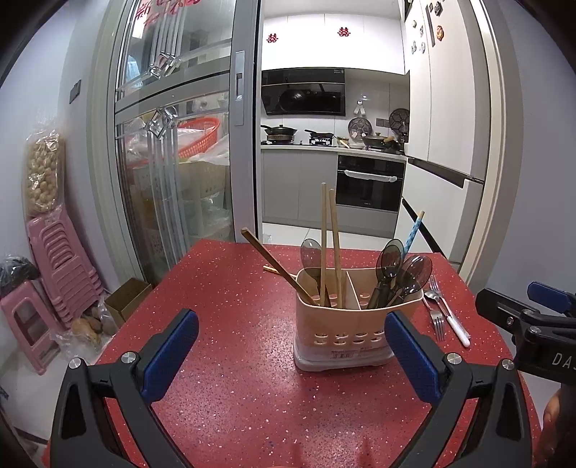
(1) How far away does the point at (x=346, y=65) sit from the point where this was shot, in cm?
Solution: 146
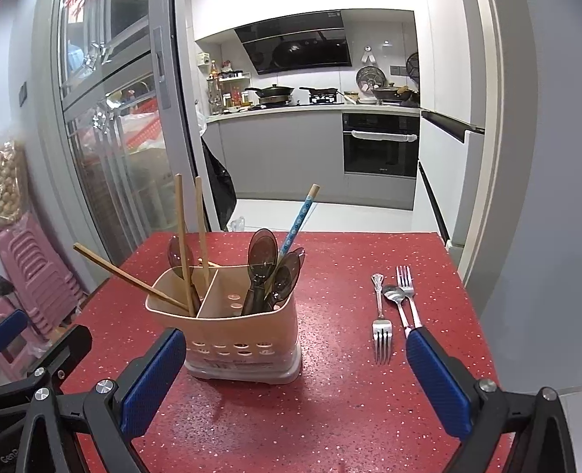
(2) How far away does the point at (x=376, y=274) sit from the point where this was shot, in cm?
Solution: 44
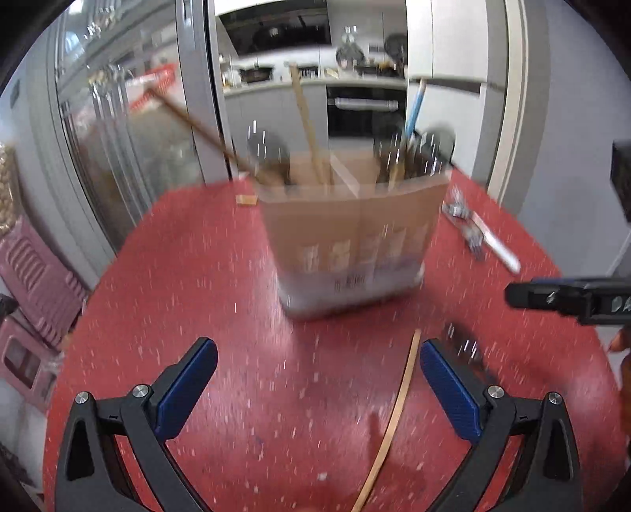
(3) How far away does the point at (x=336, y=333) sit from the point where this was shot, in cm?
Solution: 23
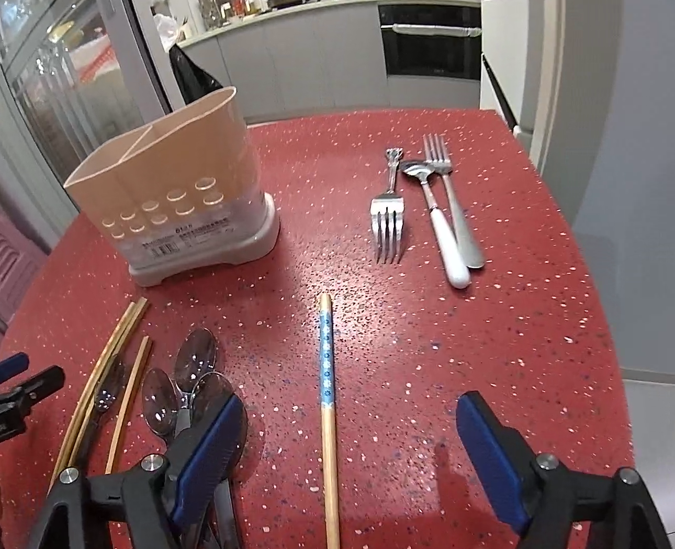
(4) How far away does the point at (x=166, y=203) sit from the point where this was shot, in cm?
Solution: 21
